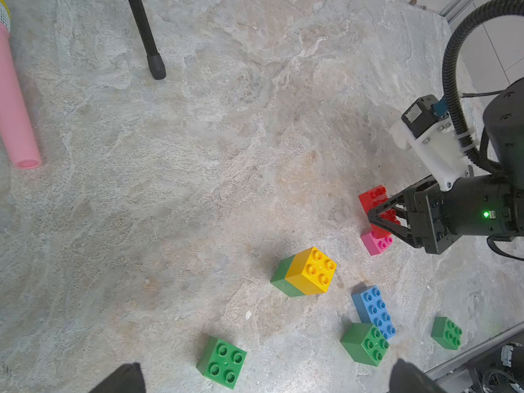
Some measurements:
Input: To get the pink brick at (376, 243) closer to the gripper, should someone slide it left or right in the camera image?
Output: left
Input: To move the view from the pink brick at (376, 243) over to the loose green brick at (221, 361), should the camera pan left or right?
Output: left
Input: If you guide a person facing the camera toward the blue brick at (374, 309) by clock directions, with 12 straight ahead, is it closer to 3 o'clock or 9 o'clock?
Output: 9 o'clock
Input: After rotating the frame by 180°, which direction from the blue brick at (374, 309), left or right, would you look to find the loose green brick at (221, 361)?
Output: right
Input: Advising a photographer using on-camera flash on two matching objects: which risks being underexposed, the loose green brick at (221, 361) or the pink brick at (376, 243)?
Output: the pink brick
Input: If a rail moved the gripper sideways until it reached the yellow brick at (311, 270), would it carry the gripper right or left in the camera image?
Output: right
